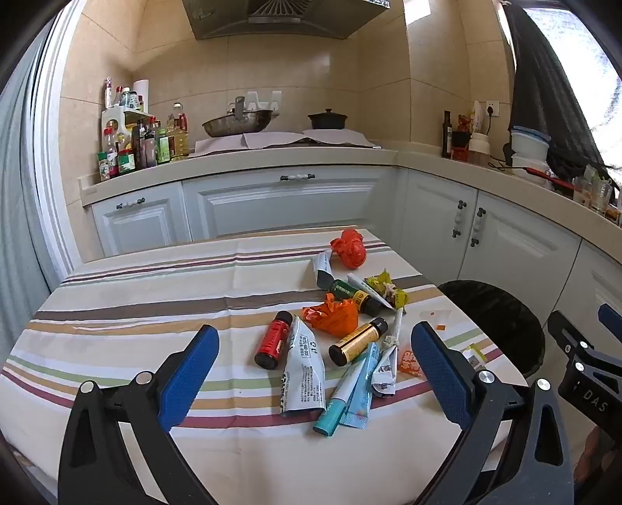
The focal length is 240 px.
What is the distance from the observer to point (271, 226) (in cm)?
84.6

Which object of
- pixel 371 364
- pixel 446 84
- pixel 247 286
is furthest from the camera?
pixel 446 84

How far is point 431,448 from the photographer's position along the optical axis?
0.427ft

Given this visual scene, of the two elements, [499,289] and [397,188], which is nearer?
[499,289]

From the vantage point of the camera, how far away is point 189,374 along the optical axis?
0.078 metres

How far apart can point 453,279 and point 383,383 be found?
662mm

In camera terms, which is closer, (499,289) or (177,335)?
(177,335)

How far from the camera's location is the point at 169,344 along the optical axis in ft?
0.753

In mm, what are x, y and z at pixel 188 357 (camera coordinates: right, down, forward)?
(-51, 39, 81)

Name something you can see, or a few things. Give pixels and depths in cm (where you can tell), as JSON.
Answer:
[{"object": "dark green bottle", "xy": [356, 297]}, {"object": "red crumpled bag", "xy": [350, 248], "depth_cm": 37.0}, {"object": "yellow wrapper", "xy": [386, 289], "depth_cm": 30.3}, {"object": "red bottle", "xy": [273, 339], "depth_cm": 22.5}, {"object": "black pot", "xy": [327, 119], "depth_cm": 95.4}, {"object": "teal tube", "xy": [345, 392], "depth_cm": 17.7}]

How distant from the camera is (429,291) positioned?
0.324 meters

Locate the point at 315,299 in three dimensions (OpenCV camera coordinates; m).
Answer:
(0.001, 0.051, 0.318)

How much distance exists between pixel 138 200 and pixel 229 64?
92.8 cm

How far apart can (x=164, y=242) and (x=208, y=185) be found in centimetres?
26.0

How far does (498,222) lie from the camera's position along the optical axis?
0.498 m

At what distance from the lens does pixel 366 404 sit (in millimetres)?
171

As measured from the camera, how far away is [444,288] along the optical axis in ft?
1.459

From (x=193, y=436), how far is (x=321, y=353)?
0.152 m
